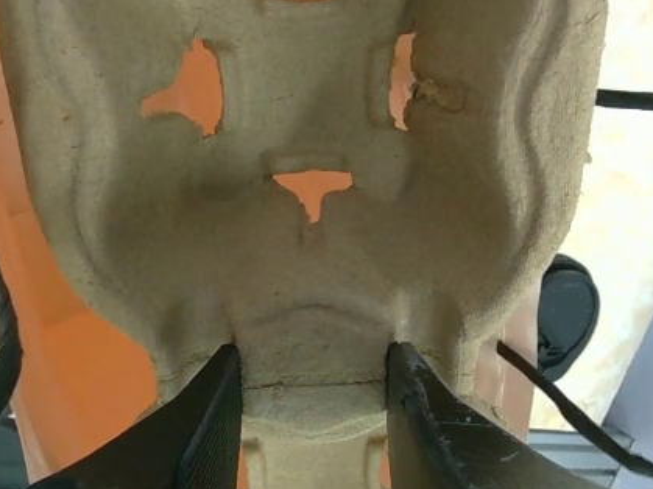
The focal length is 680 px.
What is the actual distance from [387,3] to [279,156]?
3.8 cm

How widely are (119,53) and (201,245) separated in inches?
1.64

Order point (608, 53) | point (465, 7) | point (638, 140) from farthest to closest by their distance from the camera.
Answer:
point (638, 140) > point (608, 53) > point (465, 7)

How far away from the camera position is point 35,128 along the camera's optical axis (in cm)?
12.0

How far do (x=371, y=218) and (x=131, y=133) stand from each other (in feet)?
0.176

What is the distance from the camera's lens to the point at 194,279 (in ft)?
0.458

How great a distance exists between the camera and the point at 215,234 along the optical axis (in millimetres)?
145

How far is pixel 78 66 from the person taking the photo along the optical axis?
0.388 ft

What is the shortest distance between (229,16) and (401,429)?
3.35 inches

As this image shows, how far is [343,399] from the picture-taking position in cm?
14.5

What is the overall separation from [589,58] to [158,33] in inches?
3.15

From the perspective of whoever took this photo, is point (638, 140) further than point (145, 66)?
Yes

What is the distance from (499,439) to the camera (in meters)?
0.091

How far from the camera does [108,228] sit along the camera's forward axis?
13.2 cm

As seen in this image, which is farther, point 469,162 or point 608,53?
point 608,53

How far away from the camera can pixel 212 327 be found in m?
0.139

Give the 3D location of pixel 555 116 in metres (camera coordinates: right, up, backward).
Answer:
(0.042, 0.024, -0.126)

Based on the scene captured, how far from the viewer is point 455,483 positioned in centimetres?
7.5

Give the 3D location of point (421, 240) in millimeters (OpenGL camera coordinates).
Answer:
(20, 1, -146)

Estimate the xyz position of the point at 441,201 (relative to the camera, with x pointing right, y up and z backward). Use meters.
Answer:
(0.025, 0.009, -0.145)

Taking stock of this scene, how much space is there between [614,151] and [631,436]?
356 millimetres

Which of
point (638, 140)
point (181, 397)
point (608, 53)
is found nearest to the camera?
point (181, 397)
